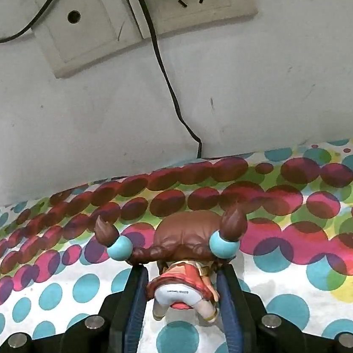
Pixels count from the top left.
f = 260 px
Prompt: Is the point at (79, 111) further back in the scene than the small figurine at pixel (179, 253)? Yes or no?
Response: Yes

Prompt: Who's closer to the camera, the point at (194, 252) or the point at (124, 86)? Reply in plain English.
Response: Comparing the point at (194, 252) and the point at (124, 86), the smaller distance from the camera belongs to the point at (194, 252).

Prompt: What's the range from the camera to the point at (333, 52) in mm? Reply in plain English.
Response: The distance between the camera and the point at (333, 52) comes out to 160 mm.

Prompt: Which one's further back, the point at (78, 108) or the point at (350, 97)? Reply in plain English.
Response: Comparing the point at (78, 108) with the point at (350, 97), the object at greater depth is the point at (78, 108).

